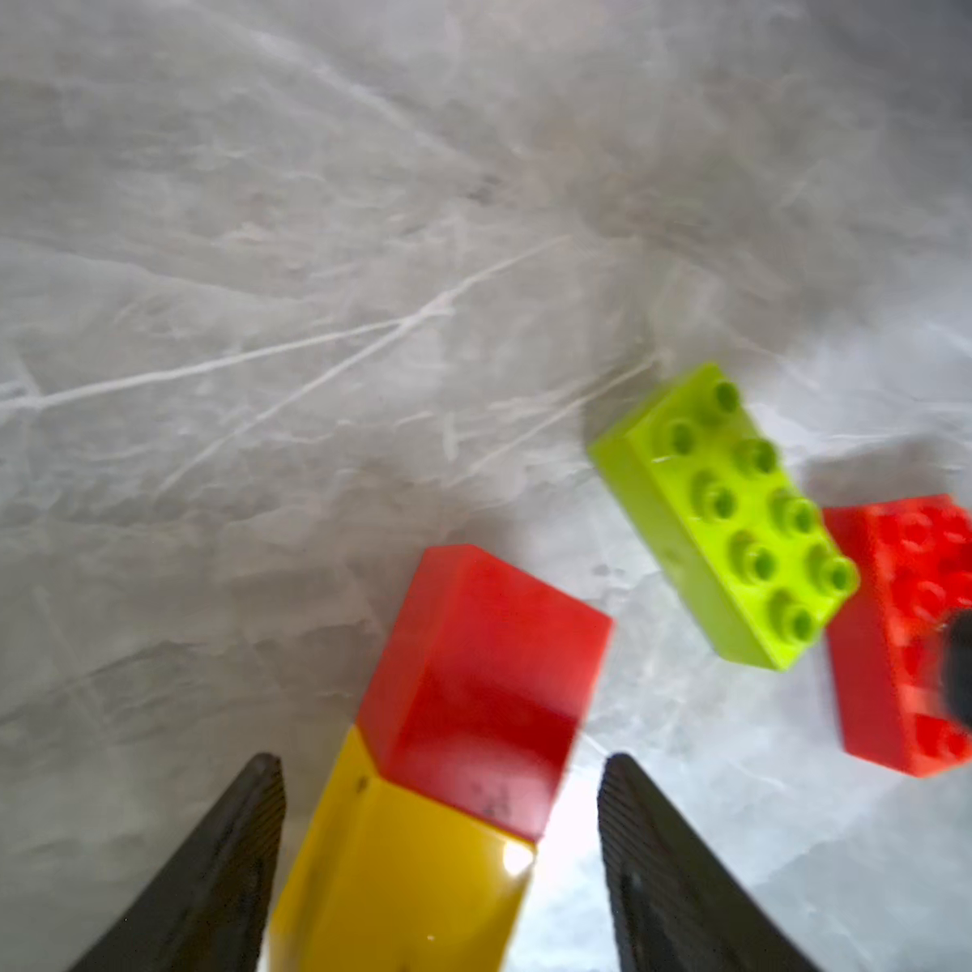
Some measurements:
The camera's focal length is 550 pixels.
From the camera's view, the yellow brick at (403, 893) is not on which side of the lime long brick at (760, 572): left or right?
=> right
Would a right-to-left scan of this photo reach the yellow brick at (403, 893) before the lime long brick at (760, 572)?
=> no
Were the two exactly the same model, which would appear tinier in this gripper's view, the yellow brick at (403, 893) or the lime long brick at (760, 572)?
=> the lime long brick
